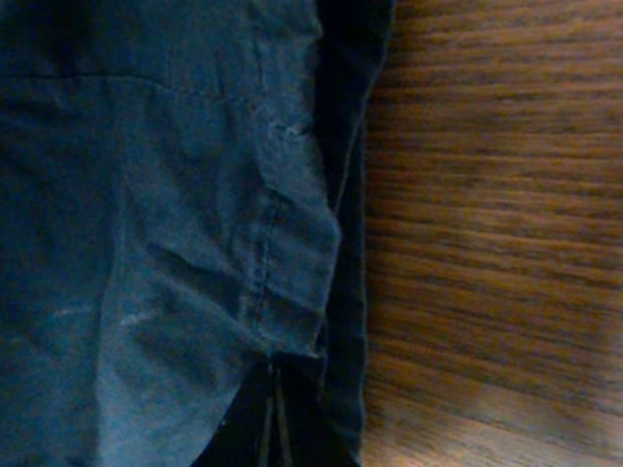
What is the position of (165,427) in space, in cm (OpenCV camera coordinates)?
(-4.6, 6.1, 12.9)

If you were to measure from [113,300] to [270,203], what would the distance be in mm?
73

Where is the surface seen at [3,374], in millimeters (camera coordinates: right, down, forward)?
(-128, 59, 164)

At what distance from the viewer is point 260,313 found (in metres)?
0.105

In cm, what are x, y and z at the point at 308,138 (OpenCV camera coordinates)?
(-0.1, -2.1, 9.3)

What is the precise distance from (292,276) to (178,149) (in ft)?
0.159

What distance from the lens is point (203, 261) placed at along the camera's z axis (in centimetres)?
11.3

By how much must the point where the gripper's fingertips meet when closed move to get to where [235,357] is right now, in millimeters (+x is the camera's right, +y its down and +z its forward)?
(-12, -2, 16)

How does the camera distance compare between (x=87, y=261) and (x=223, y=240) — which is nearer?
(x=223, y=240)

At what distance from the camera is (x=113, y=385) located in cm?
13.8

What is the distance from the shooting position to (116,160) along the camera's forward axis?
0.127m

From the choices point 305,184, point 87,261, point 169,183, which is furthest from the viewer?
point 87,261

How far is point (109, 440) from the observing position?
0.480 ft

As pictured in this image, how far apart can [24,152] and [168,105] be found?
0.068m

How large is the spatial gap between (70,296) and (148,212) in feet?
0.180

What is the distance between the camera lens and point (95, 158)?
13.1 centimetres

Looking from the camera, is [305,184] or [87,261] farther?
[87,261]

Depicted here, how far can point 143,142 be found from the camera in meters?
0.121

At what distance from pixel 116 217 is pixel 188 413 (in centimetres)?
6.5

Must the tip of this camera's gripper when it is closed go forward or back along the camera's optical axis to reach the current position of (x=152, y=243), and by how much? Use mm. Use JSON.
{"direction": "forward", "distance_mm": 28}

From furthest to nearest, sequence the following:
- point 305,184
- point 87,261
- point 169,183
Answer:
point 87,261
point 169,183
point 305,184

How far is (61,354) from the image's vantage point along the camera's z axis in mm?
154

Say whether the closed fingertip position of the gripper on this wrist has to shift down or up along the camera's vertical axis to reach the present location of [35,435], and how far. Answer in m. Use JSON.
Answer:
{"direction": "down", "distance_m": 0.050}

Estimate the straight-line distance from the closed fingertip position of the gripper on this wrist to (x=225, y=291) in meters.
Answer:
0.029

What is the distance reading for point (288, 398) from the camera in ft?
0.242

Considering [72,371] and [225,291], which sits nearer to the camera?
[225,291]

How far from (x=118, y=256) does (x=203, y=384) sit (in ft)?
0.165
